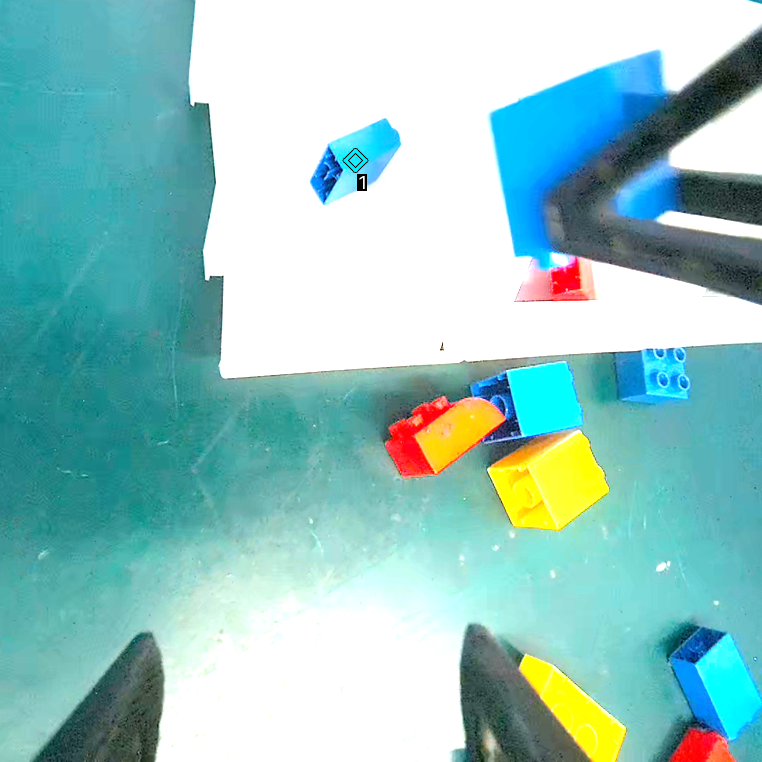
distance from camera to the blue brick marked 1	23 cm
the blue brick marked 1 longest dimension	5 cm
